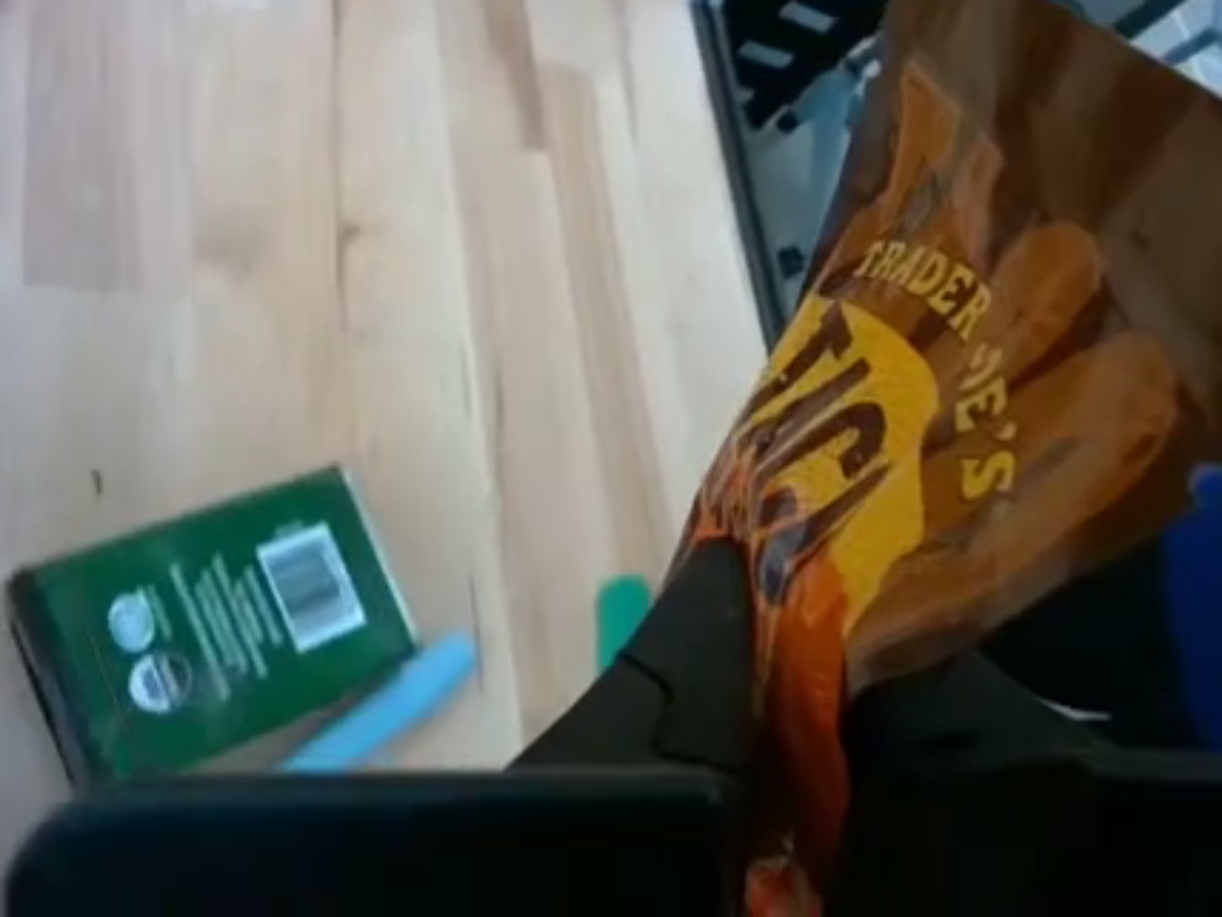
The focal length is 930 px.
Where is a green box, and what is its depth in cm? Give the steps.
Position in the image: (204, 615)
Edge pixels: (177, 522), (250, 742)
Size in pixels = sqrt((250 - 177)**2 + (742 - 522)**2) = 232 px
True size ~ 5.7 cm
Depth = focal length * true size / size in pixels = 930 * 5.7 / 232 = 22.8 cm
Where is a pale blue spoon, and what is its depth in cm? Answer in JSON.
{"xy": [381, 704], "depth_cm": 25.6}
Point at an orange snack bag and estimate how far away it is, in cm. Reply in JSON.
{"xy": [1034, 378], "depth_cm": 7.2}
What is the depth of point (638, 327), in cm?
37.6
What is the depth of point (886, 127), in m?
0.10
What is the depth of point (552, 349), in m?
0.35
